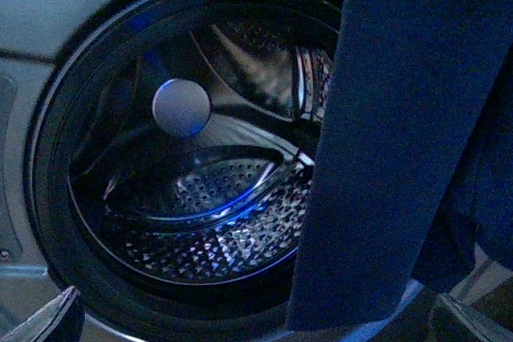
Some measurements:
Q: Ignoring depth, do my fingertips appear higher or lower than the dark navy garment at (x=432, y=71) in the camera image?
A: lower
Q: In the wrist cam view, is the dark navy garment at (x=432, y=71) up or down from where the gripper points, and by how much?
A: 25 millimetres up
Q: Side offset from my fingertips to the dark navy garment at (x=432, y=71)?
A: 108 millimetres right
